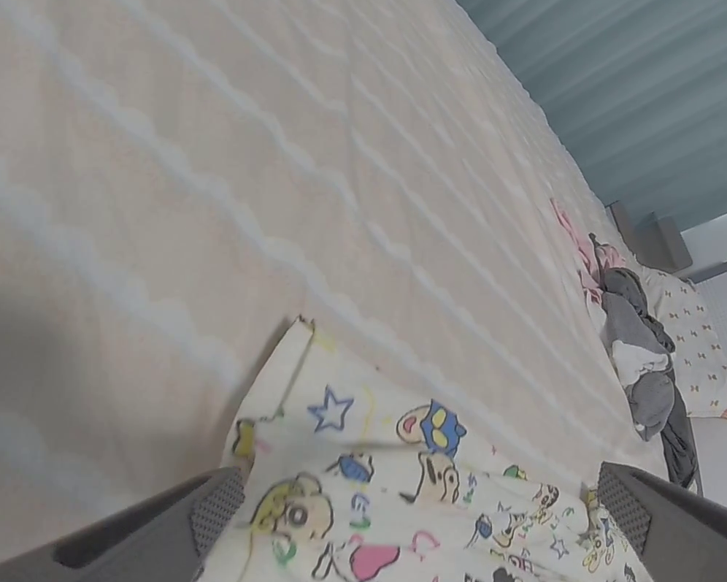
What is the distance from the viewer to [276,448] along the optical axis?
5.70 inches

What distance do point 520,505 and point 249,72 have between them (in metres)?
0.39

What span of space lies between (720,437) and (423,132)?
5.253 ft

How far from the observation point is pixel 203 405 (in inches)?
6.39

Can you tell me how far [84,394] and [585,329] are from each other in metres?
0.65

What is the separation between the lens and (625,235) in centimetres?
156.7

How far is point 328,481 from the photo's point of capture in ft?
0.51

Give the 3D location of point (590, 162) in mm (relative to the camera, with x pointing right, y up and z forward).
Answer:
(1015, 588, 1465)

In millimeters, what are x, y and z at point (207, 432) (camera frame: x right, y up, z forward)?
(-70, -62, 159)

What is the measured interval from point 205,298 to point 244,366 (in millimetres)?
38

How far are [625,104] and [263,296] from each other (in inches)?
65.29

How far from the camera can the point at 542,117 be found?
3.522 ft

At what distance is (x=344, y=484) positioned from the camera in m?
0.16

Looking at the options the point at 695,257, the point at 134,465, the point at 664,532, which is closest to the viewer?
the point at 664,532

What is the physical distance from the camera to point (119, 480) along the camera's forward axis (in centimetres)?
12.8

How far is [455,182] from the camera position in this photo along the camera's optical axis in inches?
16.40

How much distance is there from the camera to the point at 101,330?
0.475 ft

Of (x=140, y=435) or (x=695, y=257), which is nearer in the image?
(x=140, y=435)

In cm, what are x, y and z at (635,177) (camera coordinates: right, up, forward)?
(127.2, 54.3, 146.4)

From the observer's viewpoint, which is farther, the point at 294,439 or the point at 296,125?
the point at 296,125

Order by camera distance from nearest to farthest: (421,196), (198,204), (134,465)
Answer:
(134,465)
(198,204)
(421,196)

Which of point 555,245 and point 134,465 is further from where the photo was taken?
point 555,245

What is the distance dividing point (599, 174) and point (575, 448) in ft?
5.16
